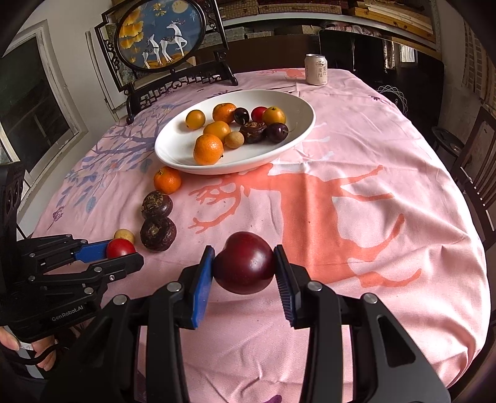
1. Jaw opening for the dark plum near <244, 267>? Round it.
4 cm
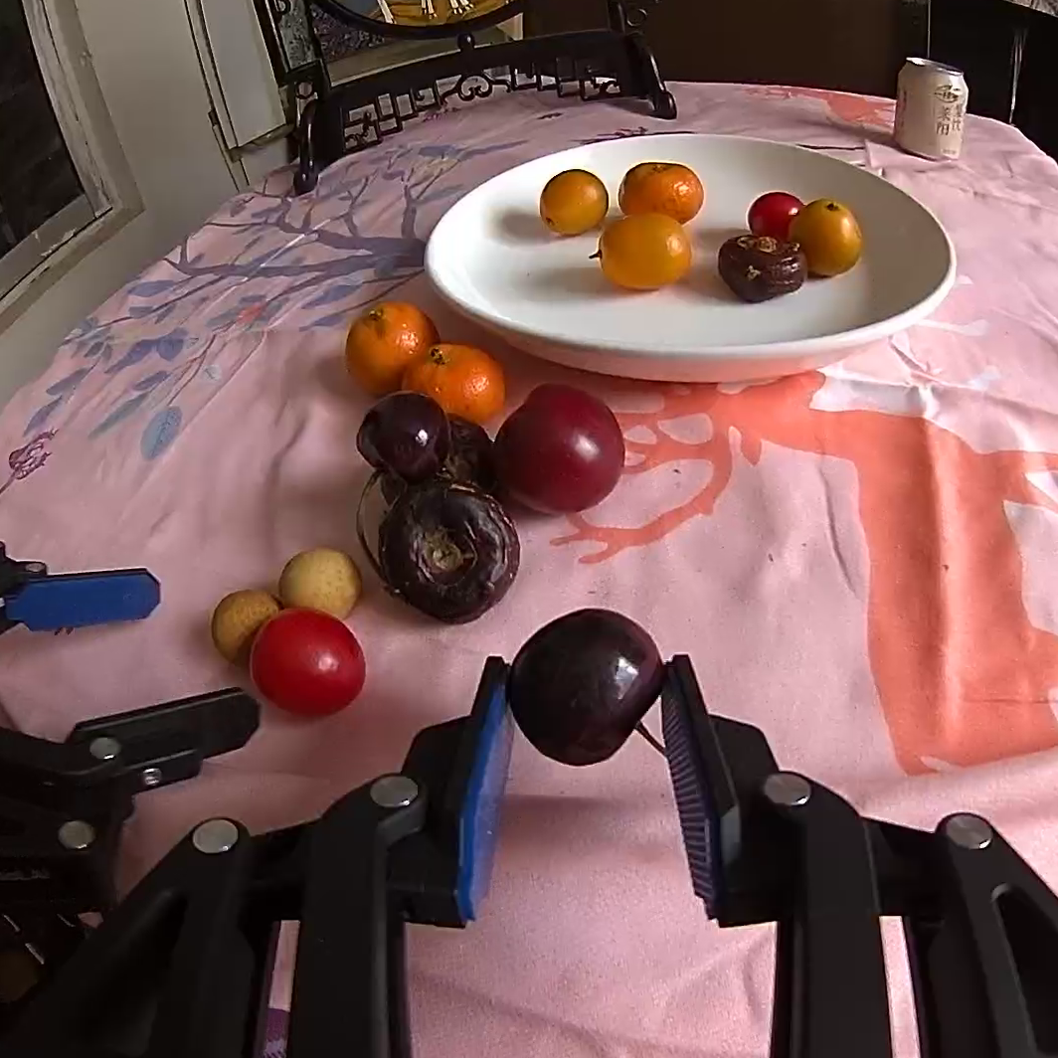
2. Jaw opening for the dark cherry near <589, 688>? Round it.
3 cm
